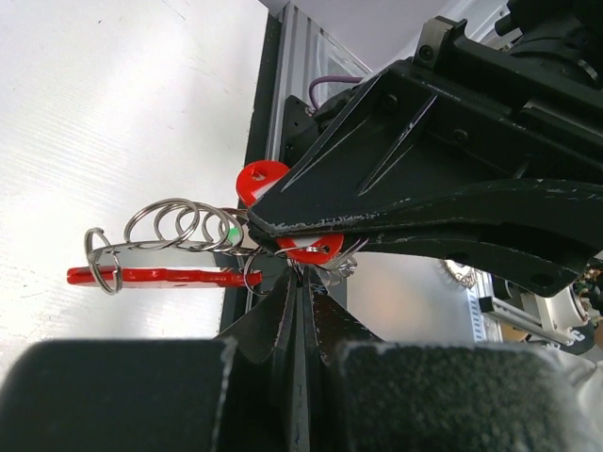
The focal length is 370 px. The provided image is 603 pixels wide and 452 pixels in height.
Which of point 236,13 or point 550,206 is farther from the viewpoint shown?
point 236,13

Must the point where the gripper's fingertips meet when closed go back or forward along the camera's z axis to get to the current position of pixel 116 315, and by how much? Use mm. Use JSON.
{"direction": "forward", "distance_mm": 135}

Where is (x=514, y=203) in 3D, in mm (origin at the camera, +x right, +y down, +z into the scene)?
(69, -9, 119)

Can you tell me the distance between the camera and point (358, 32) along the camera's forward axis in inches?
25.51

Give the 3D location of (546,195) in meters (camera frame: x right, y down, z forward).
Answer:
(0.076, -0.011, 0.115)

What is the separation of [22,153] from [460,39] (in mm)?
305

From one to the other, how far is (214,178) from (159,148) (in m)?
0.061

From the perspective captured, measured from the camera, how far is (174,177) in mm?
358

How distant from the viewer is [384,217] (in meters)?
0.122

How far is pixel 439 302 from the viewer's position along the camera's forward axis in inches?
24.13

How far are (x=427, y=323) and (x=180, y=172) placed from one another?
42.4 centimetres

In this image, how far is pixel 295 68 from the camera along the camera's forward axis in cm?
55.2

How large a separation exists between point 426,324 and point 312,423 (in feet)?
1.802

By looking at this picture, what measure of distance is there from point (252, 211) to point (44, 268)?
22.4 cm

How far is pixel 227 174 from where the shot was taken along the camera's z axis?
1.320ft

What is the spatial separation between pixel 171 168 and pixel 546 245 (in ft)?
1.048

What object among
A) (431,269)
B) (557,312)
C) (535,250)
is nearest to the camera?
(535,250)

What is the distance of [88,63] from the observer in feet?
1.099

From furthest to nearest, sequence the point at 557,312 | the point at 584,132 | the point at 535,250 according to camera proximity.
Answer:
the point at 557,312 → the point at 535,250 → the point at 584,132

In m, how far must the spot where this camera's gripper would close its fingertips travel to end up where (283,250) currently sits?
0.025

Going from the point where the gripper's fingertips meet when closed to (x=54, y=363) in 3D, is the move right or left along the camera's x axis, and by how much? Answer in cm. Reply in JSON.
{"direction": "left", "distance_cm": 2.1}

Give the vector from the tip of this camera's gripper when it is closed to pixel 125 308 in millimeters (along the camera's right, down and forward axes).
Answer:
(-139, 44, 142)

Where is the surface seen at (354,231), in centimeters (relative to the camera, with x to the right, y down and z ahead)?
(1.8, 0.0, 12.6)

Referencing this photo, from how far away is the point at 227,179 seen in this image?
0.401 m

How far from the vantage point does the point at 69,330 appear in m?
0.261

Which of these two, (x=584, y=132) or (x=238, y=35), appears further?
(x=238, y=35)

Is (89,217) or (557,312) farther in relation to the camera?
(557,312)
